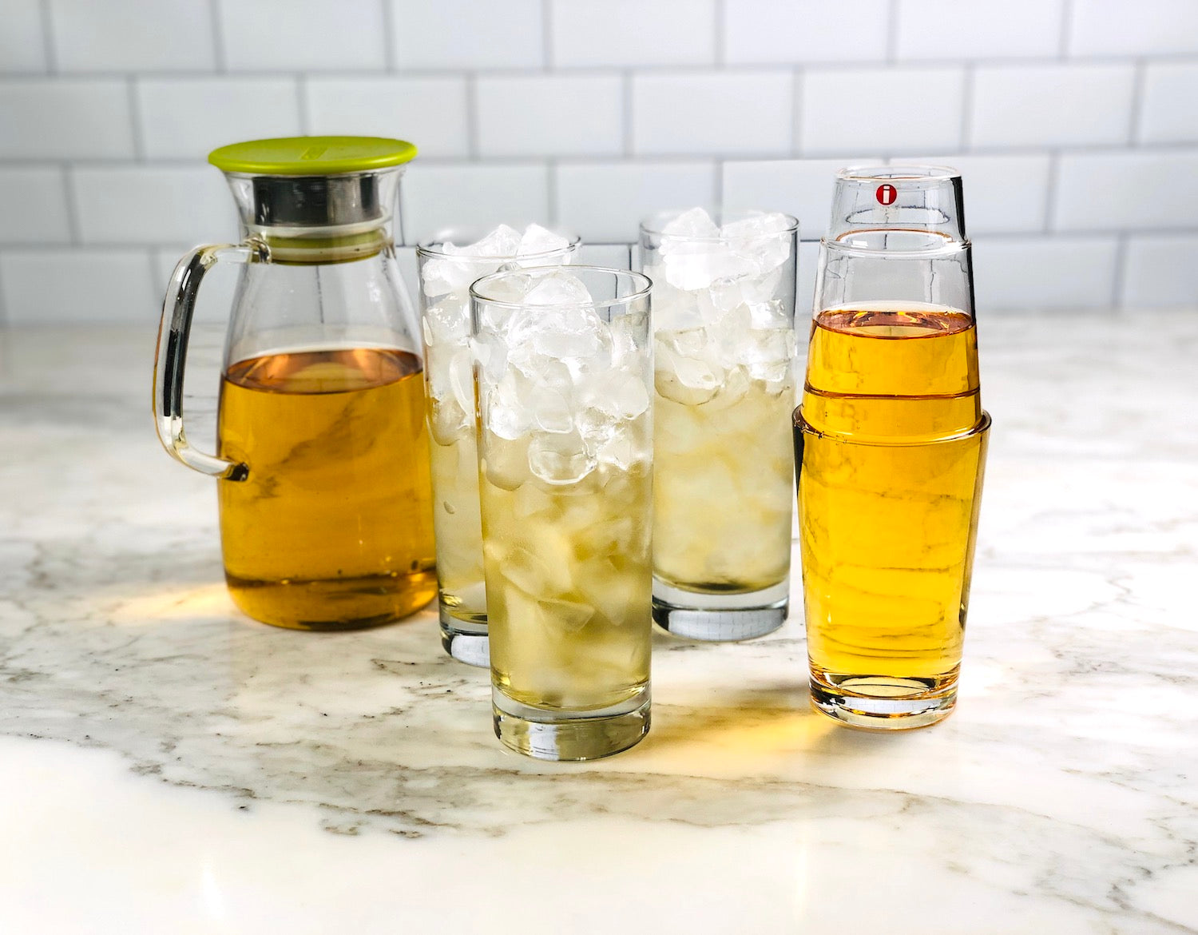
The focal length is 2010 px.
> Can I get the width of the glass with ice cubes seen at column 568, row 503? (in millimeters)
56 mm, roughly.
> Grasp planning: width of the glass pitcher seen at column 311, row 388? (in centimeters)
Something like 10.0 cm.
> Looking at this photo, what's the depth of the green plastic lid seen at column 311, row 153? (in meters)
It's 0.722 m away.
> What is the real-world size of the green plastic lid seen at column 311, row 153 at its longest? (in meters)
0.074 m or so.
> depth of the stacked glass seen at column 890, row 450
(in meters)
The depth is 0.670 m.
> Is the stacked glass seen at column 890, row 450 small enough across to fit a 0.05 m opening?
no
